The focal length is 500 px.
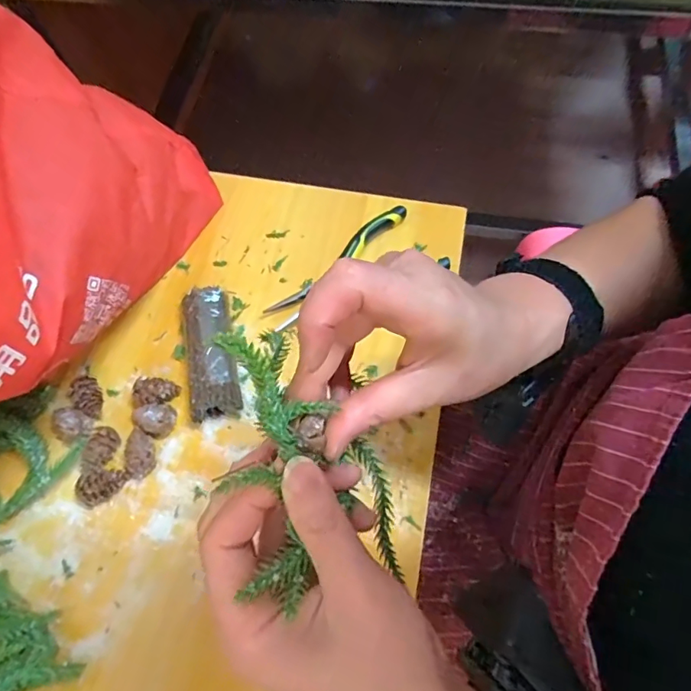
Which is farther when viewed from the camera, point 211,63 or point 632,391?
point 211,63

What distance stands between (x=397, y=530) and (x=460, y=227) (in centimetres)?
27.4

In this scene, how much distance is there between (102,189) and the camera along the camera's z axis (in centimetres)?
35.4

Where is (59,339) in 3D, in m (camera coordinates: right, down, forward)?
(-0.182, -0.005, 0.314)

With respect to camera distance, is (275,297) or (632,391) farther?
(275,297)

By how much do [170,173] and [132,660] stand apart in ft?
1.206

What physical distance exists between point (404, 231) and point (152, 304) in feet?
0.810

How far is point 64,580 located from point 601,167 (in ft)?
3.812

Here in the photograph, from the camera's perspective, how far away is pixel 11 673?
0.334m

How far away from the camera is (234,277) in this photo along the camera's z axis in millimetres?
447

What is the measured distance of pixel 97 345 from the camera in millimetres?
433

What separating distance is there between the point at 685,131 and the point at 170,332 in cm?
101.4

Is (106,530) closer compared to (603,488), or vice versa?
(603,488)

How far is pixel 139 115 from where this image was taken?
41.8cm

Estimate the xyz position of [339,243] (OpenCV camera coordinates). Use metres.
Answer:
(-0.006, -0.097, 0.459)

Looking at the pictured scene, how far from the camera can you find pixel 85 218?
1.116 ft

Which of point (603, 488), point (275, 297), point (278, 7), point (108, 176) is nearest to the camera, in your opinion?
point (603, 488)

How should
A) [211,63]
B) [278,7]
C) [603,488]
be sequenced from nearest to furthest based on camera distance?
[603,488]
[278,7]
[211,63]

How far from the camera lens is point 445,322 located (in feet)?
0.627

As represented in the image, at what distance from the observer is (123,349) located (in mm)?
432

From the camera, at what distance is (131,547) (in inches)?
14.86

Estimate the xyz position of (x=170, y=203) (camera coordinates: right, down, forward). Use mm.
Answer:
(-153, -124, 420)

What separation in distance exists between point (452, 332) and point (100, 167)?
30.3 cm
